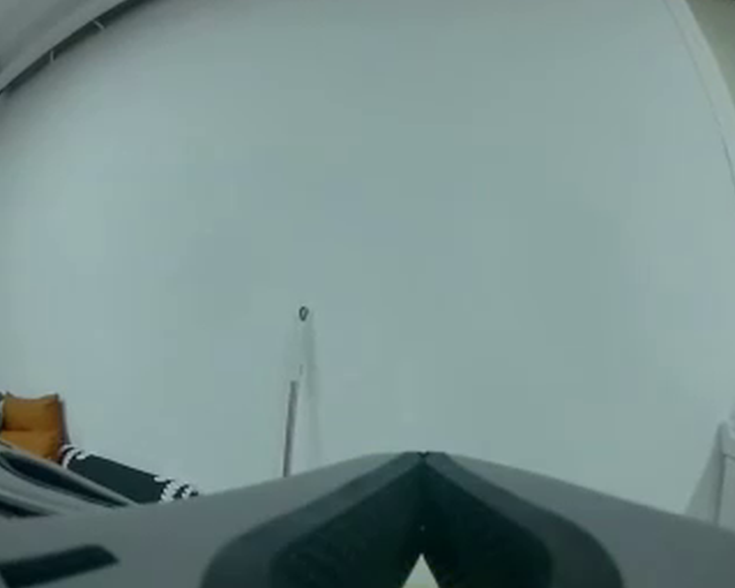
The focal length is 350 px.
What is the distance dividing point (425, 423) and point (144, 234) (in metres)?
1.027

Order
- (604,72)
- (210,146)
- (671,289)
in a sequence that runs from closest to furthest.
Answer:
1. (671,289)
2. (604,72)
3. (210,146)

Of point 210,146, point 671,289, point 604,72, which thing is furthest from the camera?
point 210,146

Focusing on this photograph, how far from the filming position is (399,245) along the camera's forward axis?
0.815 meters

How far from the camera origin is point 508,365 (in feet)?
2.332

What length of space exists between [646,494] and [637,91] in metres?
1.043

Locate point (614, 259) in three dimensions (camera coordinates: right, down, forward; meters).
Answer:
(0.556, -0.078, 0.665)

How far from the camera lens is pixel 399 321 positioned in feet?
2.601

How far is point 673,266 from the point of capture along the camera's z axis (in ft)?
2.028

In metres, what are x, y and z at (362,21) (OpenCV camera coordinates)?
(-0.045, -0.859, 0.945)

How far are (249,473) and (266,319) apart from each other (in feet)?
1.329

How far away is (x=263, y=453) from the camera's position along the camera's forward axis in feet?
2.798

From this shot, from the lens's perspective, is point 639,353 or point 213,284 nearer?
point 639,353

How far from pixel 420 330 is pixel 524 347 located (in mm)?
235

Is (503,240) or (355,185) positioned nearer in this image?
(503,240)

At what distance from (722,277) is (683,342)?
7.95 inches

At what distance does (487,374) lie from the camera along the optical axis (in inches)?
28.41

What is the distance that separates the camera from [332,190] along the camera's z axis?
2.899 feet

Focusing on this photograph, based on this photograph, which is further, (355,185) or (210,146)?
(210,146)

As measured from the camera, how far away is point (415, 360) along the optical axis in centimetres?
77.1

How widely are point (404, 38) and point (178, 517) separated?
1166mm

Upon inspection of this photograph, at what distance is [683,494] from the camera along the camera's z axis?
54.6cm

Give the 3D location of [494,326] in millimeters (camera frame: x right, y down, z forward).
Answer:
(277, 73, 730)
